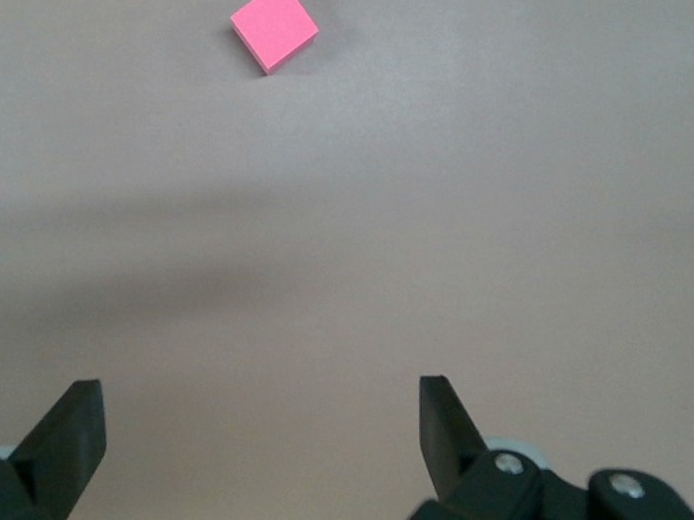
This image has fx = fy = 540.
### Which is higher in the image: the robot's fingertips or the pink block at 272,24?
In the image, the pink block at 272,24 appears higher than the robot's fingertips.

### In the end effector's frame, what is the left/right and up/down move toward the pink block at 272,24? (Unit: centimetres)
You'd move 1.0 cm to the left and 17.1 cm up.

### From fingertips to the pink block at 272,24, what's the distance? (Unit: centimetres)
Distance is 38.8 cm.

